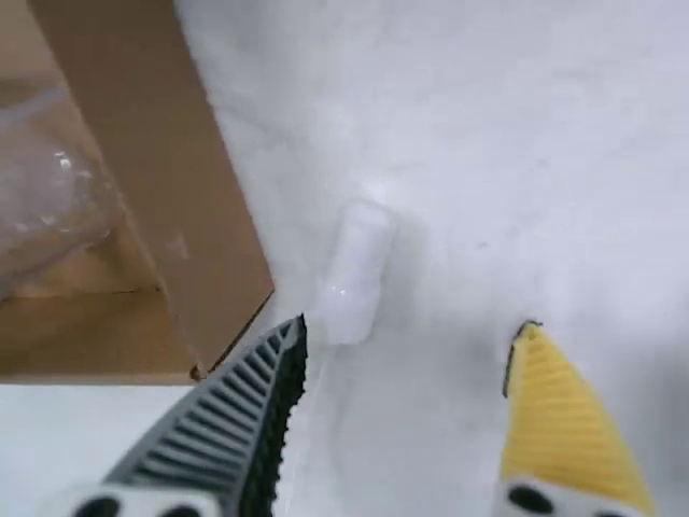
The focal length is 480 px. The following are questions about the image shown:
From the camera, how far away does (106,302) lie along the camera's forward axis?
0.195 metres

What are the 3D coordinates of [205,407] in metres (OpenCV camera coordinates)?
(-0.028, 0.029, 0.097)

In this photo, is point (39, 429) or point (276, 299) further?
point (39, 429)

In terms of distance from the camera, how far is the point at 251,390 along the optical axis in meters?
0.103

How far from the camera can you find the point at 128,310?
0.183m

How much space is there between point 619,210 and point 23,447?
342 millimetres

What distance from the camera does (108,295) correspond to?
0.201 m

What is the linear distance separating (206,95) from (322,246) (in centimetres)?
6.1

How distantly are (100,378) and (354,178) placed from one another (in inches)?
3.84

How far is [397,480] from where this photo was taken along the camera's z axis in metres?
0.215

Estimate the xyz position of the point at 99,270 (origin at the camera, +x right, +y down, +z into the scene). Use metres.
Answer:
(-0.101, 0.004, 0.201)

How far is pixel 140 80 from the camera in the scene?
124 mm

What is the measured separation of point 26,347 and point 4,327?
0.101ft

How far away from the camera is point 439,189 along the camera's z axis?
0.480ft

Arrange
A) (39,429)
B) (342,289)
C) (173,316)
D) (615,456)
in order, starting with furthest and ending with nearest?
(39,429), (342,289), (173,316), (615,456)

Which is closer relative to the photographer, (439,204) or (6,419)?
(439,204)

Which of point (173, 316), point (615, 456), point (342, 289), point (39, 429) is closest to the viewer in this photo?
point (615, 456)

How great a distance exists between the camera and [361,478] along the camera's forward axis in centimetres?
22.1

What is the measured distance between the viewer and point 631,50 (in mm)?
117

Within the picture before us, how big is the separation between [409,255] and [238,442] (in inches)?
3.48

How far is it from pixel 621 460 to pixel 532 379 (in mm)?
26

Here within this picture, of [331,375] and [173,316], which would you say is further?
[331,375]

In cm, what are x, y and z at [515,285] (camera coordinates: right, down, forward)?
(5.4, 0.8, 15.4)
